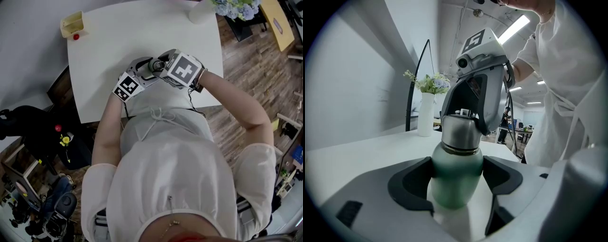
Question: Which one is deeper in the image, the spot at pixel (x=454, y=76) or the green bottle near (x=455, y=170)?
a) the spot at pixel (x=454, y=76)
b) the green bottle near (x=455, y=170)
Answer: a) the spot at pixel (x=454, y=76)

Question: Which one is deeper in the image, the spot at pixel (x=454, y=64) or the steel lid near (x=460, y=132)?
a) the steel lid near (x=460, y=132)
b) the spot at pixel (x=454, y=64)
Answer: b) the spot at pixel (x=454, y=64)

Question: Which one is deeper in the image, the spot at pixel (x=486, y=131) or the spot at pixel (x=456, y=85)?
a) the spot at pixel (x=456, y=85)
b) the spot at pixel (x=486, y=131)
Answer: a) the spot at pixel (x=456, y=85)

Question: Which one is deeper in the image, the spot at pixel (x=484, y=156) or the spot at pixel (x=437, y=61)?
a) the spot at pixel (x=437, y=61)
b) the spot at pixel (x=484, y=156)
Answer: a) the spot at pixel (x=437, y=61)

